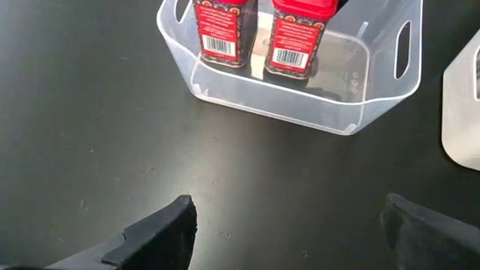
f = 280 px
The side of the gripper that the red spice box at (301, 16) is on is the right.
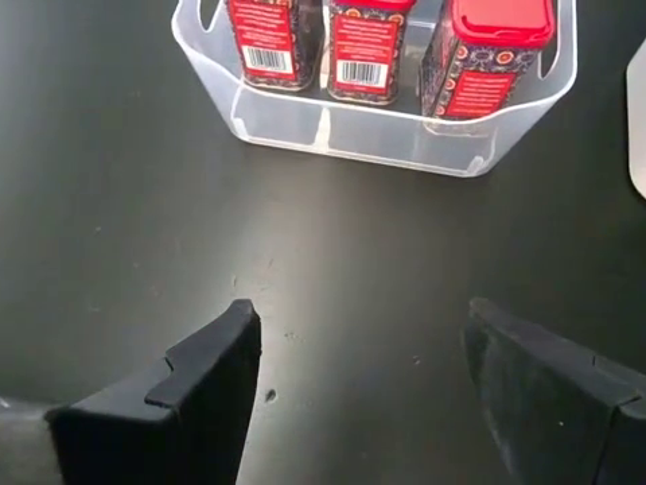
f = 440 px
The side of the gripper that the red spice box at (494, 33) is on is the right.
